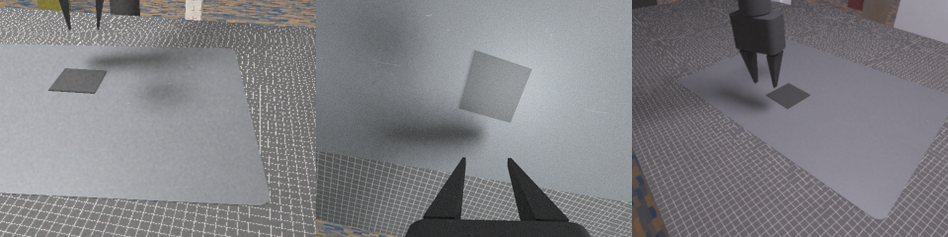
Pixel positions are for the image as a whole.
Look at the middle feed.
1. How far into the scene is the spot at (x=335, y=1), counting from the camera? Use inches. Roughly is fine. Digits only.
6
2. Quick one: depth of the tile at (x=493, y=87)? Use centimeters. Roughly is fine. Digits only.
19
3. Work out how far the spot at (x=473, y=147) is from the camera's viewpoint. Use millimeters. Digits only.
226
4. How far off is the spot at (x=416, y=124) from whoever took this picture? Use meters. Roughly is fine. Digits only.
0.21
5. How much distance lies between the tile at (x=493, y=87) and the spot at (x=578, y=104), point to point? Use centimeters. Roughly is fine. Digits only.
13
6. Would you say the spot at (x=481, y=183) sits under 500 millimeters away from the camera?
yes
